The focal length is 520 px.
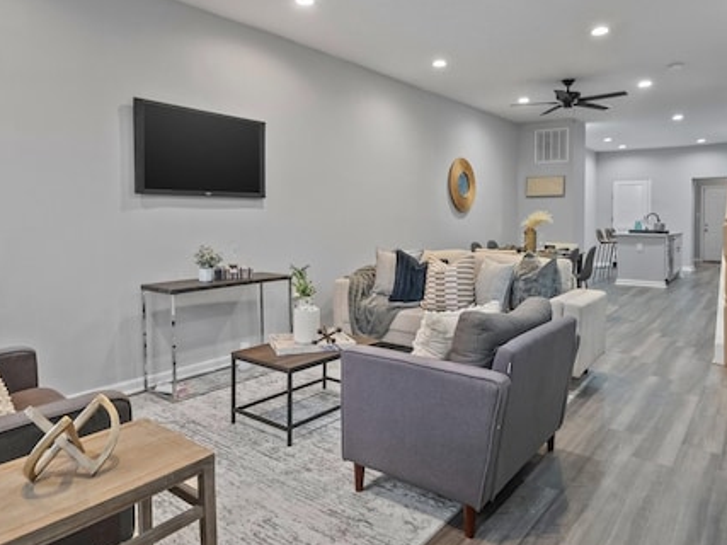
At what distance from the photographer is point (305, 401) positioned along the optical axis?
3728mm

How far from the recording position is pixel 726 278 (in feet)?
15.0

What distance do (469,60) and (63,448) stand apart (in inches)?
206

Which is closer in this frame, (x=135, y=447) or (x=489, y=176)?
(x=135, y=447)

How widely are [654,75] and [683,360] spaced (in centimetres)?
340

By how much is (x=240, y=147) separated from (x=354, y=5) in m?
1.49

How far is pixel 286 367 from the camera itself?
2951mm

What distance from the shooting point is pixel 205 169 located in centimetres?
423

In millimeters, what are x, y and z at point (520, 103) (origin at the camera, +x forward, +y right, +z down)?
(7346, 2253, -2436)

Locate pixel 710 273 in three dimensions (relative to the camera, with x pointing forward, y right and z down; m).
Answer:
(10.57, 7.13, 0.01)

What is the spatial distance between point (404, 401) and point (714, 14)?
422cm

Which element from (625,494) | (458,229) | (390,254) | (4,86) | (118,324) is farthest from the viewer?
(458,229)

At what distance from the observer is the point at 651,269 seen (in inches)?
353

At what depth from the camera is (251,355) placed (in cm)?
319

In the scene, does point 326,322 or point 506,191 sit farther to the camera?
point 506,191

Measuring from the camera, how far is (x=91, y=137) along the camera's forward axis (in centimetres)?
360

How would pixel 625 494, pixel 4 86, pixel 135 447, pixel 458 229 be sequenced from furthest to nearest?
pixel 458 229 → pixel 4 86 → pixel 625 494 → pixel 135 447

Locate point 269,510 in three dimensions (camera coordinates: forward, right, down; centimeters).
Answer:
(241, -42, 106)

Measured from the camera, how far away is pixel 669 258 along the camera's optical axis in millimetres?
9119

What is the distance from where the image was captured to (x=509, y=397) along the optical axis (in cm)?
210

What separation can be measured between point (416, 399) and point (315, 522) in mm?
692

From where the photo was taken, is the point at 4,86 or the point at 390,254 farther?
the point at 390,254

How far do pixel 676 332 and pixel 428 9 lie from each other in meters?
4.32
